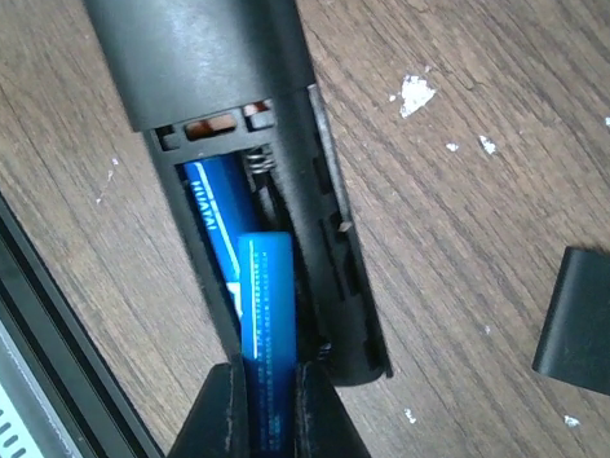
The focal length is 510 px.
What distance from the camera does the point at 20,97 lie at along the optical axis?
32.5 centimetres

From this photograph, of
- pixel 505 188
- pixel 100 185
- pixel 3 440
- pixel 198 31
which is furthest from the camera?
pixel 3 440

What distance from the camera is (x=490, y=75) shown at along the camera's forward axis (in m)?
0.24

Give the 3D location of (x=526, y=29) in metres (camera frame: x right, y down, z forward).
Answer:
(0.103, -0.093, 0.234)

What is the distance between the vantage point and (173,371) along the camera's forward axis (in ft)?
1.04

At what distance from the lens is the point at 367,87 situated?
0.849 feet

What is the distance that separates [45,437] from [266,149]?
0.36 m

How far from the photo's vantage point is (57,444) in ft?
1.16

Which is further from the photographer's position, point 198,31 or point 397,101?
point 397,101

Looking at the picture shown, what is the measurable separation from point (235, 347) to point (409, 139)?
0.582 ft

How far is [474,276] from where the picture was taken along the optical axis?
257mm

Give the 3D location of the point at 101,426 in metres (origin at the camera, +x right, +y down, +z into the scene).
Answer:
(-0.138, 0.134, 0.340)

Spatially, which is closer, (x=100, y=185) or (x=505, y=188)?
(x=505, y=188)

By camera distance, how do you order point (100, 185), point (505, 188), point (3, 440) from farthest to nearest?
point (3, 440) > point (100, 185) > point (505, 188)

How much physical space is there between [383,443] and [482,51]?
21.2 centimetres

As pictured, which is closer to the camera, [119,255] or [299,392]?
[299,392]

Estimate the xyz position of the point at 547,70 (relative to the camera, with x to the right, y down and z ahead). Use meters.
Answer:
(0.112, -0.074, 0.234)

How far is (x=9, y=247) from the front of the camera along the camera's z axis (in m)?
0.34

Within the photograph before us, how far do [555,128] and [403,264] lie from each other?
9.7cm

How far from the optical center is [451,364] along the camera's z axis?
266 millimetres

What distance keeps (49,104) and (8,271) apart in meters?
0.12

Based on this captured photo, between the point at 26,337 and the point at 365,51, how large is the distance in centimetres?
29.7

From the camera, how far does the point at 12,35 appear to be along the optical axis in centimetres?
32.0
